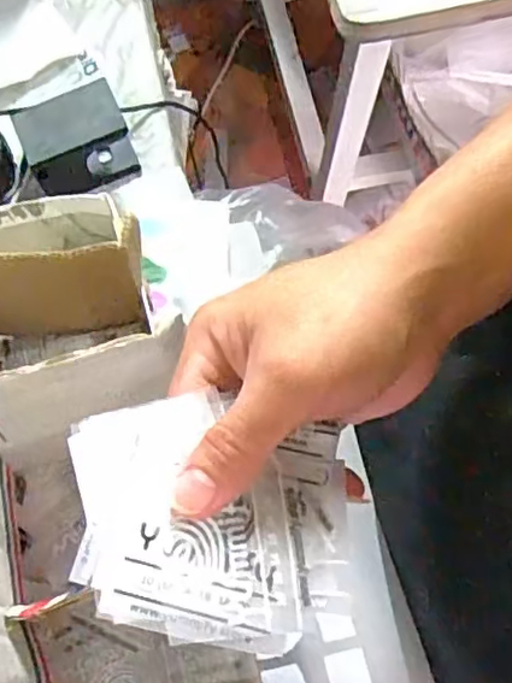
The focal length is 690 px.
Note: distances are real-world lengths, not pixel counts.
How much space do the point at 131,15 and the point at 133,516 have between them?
53.4 cm

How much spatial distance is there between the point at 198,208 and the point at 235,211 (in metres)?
0.133

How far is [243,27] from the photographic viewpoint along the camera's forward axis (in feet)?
4.784

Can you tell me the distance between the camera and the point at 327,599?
0.233m

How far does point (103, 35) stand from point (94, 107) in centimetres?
12.0

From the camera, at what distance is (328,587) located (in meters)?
0.236

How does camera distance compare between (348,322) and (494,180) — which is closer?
(348,322)

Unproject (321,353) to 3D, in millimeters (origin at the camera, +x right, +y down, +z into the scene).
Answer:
(21, 4, 227)

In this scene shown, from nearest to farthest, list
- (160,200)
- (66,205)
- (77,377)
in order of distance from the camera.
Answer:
(77,377), (66,205), (160,200)

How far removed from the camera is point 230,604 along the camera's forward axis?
0.226 m

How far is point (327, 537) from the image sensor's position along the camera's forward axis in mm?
243

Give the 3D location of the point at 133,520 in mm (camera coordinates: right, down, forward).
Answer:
(-42, 61, 232)

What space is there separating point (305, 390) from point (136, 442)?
64 mm

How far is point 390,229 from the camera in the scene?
25.5cm

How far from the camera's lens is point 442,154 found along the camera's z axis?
1.061 m

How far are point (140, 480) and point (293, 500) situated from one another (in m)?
0.055

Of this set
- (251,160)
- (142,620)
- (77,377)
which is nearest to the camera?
(142,620)

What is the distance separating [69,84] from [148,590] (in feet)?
1.678

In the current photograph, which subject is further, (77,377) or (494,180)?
(77,377)

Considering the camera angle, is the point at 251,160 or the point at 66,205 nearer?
the point at 66,205

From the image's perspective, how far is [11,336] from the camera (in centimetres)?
42.5

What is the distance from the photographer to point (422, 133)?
1.066 meters

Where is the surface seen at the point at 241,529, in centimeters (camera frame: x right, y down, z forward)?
(-0.5, 6.5, 23.8)
